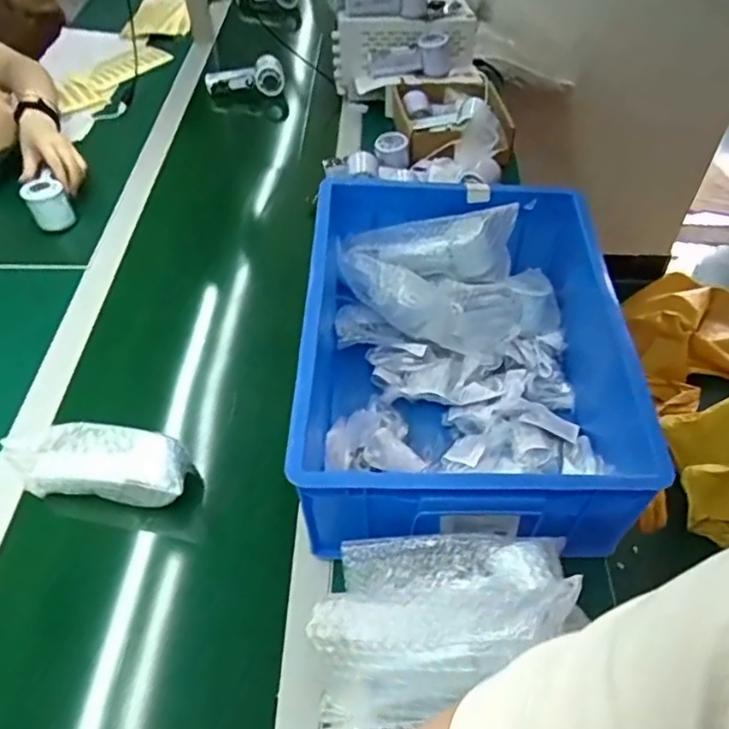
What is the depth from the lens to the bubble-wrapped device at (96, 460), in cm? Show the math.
Edge pixels: (2, 450), (191, 469)
Real size parallel to the image plane ≈ 20.6 cm
Size in the image = √((191 - 2)² + (469 - 450)²) = 190 px
Focal length ≈ 600 px
Distance from the camera = focal length × real size / size in the image = 600 × 20.6 / 190 = 65.1 cm
